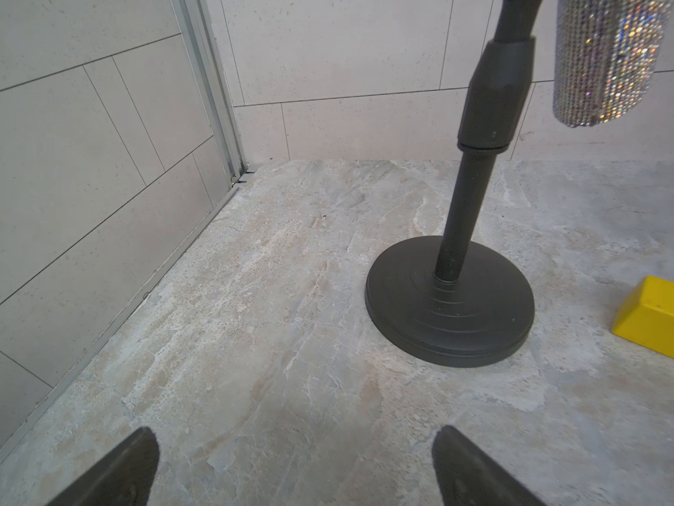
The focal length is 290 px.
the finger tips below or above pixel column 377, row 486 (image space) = above
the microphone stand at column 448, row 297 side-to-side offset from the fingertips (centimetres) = right by 10
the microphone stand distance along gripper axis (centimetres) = 10
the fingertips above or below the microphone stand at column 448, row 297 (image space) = below
